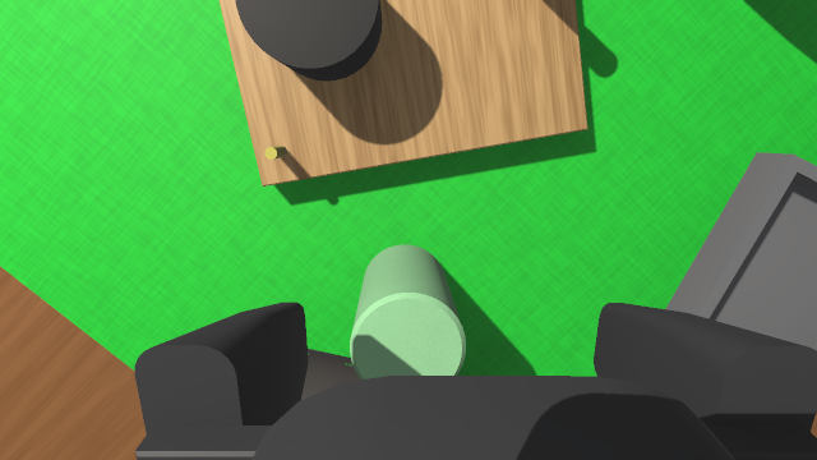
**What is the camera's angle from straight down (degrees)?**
11°.

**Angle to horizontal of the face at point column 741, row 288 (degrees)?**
0°.

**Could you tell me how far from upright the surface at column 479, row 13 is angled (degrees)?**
90°.

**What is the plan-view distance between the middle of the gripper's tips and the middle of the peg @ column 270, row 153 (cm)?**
6.7cm.

